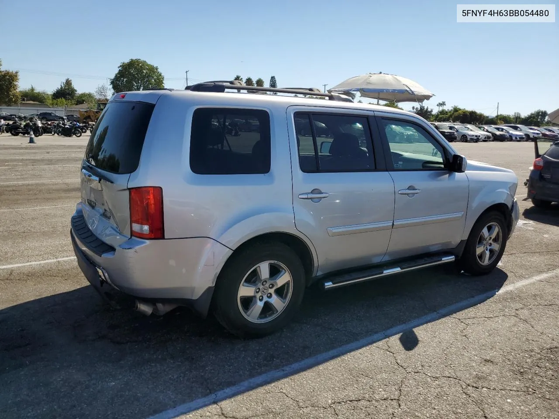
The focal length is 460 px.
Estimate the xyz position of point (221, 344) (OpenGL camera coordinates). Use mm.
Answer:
(-455, -1061, -3619)

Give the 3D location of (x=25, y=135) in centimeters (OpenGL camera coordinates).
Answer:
(-1638, 478, -2970)

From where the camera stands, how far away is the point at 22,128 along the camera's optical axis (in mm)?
29141

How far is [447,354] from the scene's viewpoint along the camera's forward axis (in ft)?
11.7

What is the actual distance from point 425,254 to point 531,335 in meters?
1.27

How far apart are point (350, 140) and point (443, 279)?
7.21 feet

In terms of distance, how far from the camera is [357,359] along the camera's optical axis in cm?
345

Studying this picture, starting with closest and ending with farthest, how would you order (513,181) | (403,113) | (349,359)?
1. (349,359)
2. (403,113)
3. (513,181)

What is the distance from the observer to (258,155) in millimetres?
3568

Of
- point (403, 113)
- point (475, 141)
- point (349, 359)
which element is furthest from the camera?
point (475, 141)

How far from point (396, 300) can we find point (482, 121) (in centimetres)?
7939

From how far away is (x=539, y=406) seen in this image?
2.95 metres

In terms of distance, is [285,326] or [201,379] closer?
[201,379]

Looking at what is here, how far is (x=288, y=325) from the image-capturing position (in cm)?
399

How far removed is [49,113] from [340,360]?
212ft

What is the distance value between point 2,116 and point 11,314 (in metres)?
55.8

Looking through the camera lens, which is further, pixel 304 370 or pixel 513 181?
pixel 513 181

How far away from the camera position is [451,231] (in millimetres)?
4812

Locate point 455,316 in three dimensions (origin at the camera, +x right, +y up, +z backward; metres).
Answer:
(1.64, -0.99, -4.27)

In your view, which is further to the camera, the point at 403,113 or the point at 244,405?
the point at 403,113

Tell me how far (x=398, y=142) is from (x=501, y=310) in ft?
6.22

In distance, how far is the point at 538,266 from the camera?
5.78 m

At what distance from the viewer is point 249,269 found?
3.51 meters
